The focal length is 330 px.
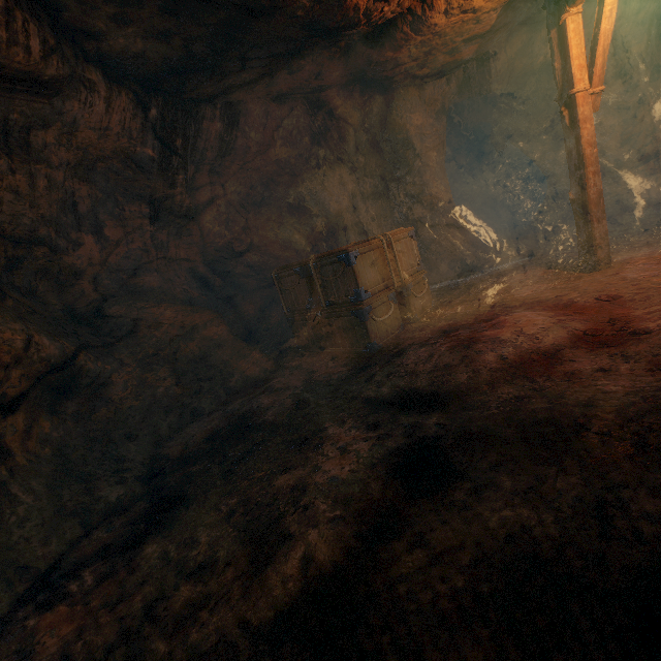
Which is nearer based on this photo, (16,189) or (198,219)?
(16,189)

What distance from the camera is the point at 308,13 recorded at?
4.03 m

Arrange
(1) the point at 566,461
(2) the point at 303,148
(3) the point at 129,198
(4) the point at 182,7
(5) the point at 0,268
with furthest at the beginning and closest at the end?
(2) the point at 303,148 → (3) the point at 129,198 → (5) the point at 0,268 → (4) the point at 182,7 → (1) the point at 566,461

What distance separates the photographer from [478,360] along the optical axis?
149 inches

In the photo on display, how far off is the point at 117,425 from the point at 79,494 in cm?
133

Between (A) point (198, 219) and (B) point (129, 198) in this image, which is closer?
(B) point (129, 198)

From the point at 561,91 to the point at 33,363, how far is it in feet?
27.9

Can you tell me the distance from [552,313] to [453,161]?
15106 mm

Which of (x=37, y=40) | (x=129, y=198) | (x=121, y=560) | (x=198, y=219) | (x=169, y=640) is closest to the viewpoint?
(x=169, y=640)

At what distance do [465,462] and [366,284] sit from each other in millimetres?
3398

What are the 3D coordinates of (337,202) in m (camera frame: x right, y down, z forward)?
(0.19, -3.61, 9.35)

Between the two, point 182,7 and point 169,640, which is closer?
point 169,640

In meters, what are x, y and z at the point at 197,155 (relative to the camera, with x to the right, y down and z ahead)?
(-2.74, -3.61, 6.81)

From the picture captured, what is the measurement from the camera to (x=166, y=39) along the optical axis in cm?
449

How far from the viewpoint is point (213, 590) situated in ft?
6.82

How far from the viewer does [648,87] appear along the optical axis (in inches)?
385

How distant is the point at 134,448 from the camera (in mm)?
4355

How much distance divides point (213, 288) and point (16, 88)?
4.74m

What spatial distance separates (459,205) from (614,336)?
16.6 metres

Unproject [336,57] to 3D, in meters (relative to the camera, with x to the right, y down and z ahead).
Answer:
(0.11, -5.20, 6.29)

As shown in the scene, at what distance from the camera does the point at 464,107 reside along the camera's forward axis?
12.2 meters

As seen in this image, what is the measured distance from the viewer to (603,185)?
1059 cm

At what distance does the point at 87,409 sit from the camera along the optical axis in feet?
14.9
